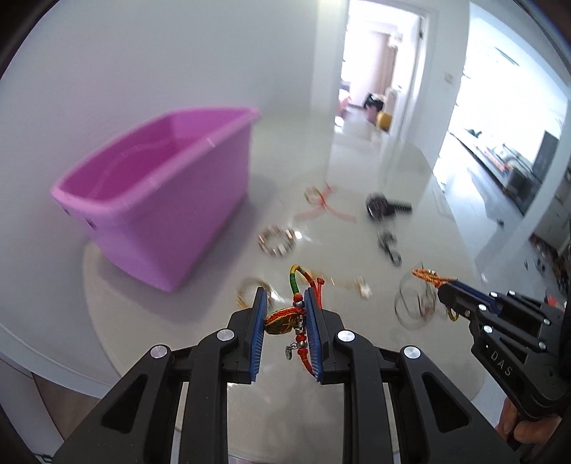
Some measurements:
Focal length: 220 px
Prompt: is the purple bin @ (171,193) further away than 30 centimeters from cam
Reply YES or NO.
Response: NO

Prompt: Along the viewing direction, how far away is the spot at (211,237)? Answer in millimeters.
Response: It's 358 millimeters away.

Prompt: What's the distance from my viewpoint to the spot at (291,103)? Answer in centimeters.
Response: Around 138.5 centimeters.

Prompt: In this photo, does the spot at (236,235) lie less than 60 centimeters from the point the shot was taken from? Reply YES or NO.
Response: YES

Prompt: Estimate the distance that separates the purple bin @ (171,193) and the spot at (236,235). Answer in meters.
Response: It comes to 0.177 meters.

